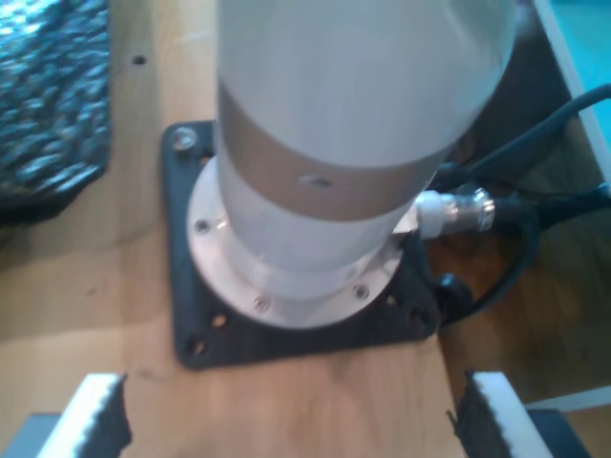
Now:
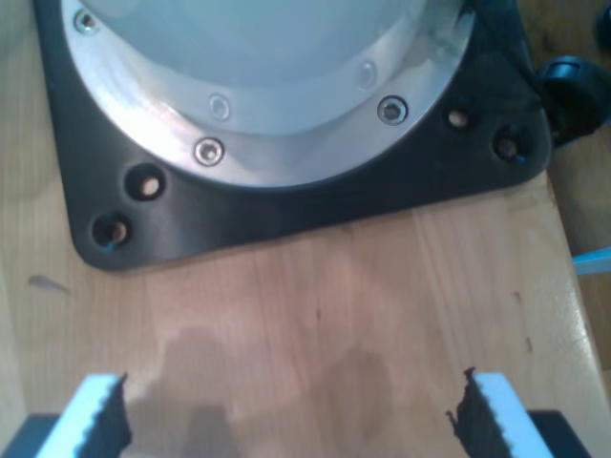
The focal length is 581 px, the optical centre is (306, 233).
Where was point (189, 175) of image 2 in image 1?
[247, 317]
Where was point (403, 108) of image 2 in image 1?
[366, 291]
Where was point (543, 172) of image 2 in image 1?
[434, 334]
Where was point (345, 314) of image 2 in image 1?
[324, 406]
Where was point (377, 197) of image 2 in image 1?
[348, 339]
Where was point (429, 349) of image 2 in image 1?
[371, 431]
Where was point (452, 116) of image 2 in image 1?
[389, 298]
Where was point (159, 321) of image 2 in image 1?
[215, 403]
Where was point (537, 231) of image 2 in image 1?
[432, 367]
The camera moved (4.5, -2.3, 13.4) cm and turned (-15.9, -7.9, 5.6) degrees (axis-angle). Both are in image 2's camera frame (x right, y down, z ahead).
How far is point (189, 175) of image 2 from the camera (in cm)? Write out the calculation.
Match in image 1: (247, 317)
Lens distortion: small
Corrected for the turn = (247, 317) rotated by (15.9, 7.9, -5.6) degrees = (328, 156)
Shift in x = 328 - 189 = 139 px
Pixels from centre = 328 - 306 = 22 px
Depth = (focal length × move right - pixels from centre × move ahead) / shift = (581 × 4.5 - 22 × 13.4) / 139 = (2614.5 - 294.8) / 139 = 2319.7 / 139 = 16.7 cm
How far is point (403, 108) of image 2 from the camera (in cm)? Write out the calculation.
Match in image 1: (366, 291)
Lens distortion: small
Corrected for the turn = (366, 291) rotated by (15.9, 7.9, -5.6) degrees = (448, 117)
Shift in x = 448 - 403 = 45 px
Pixels from centre = 448 - 306 = 142 px
Depth = (focal length × move right - pixels from centre × move ahead) / shift = (581 × 4.5 - 142 × 13.4) / 45 = (2614.5 - 1902.8) / 45 = 711.7 / 45 = 15.8 cm
